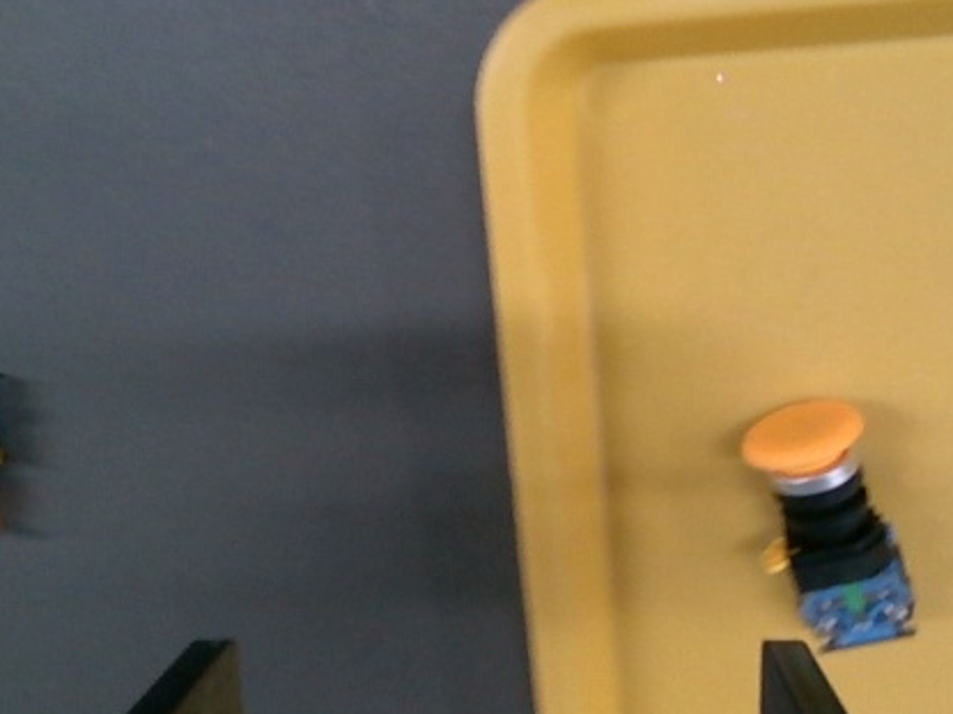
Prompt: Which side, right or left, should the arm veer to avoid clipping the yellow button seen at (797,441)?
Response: Left

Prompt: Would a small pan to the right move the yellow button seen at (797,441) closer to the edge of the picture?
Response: No

